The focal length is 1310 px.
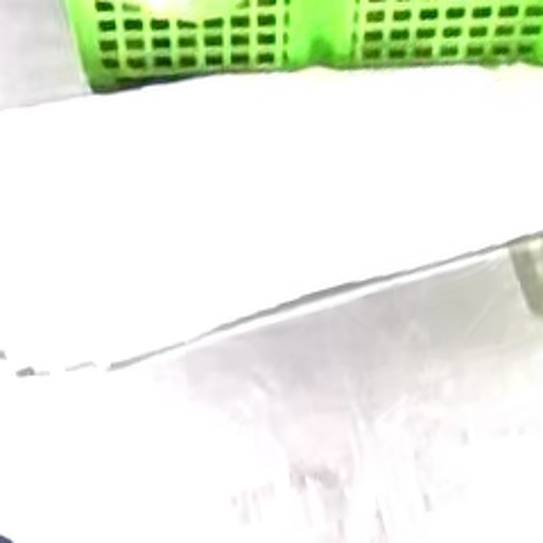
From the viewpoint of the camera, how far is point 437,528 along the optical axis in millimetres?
608

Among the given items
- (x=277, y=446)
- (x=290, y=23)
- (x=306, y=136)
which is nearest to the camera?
(x=277, y=446)

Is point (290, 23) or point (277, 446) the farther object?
point (290, 23)

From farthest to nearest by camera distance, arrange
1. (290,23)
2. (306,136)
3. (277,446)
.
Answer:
1. (306,136)
2. (290,23)
3. (277,446)

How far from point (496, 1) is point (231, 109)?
18.5 cm

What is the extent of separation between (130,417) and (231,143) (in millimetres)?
318

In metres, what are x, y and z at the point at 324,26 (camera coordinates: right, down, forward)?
(0.032, -0.152, 0.831)

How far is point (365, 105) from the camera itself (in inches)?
35.32

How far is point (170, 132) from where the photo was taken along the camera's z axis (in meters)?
0.91

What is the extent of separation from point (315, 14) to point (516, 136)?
7.33 inches

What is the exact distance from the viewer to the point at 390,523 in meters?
0.61

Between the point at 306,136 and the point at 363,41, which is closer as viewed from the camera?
the point at 363,41

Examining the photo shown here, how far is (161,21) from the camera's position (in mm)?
816

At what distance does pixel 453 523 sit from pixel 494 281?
6.04 inches

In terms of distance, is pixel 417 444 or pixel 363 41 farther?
pixel 363 41

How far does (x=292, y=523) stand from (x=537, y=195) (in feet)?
1.45

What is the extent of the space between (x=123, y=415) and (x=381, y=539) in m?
0.15

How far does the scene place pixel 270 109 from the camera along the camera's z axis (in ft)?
2.94

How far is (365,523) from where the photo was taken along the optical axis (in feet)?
2.00

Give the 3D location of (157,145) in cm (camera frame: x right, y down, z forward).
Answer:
(-8.1, -8.9, 93.5)

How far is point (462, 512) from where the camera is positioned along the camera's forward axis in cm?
61.3

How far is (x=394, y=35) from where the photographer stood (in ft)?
2.75

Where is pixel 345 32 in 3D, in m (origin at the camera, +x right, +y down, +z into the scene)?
(0.045, -0.147, 0.831)
